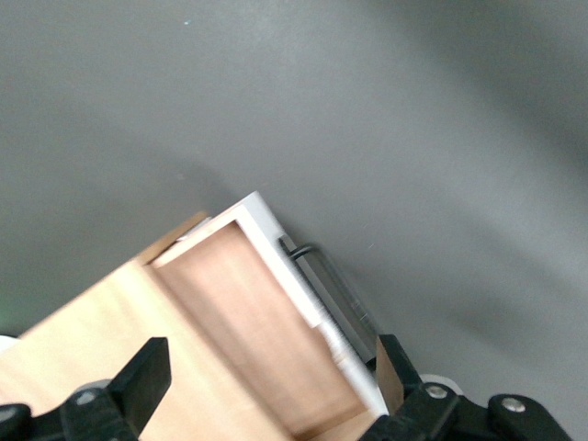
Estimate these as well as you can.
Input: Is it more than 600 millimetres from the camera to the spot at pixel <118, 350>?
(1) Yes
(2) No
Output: 2
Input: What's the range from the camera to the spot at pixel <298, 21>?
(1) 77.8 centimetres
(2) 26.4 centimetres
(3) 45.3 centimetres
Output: 3
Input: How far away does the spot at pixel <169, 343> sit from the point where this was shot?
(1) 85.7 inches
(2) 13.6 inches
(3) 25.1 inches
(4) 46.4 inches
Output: 2
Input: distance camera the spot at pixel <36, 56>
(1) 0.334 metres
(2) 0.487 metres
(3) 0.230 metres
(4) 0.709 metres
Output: 2
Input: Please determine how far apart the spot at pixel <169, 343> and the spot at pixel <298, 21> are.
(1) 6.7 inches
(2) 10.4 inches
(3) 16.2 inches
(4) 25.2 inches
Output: 3
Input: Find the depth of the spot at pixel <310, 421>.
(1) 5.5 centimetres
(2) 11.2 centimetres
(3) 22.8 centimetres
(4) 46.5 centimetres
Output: 4
